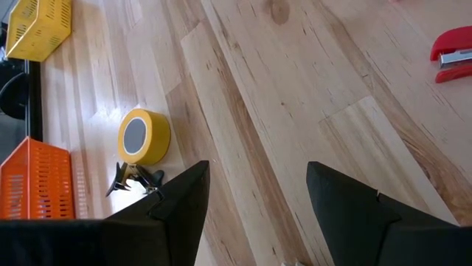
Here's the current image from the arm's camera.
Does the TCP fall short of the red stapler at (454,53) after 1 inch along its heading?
Yes.
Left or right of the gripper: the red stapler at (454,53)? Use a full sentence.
With respect to the fingers, the red stapler at (454,53) is located on the right.
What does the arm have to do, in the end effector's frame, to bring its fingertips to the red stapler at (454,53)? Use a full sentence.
In the end effector's own frame, reaching the red stapler at (454,53) takes a move of 11.0 cm right, 5.3 cm up and 4.3 cm forward.
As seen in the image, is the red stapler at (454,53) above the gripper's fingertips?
Yes.
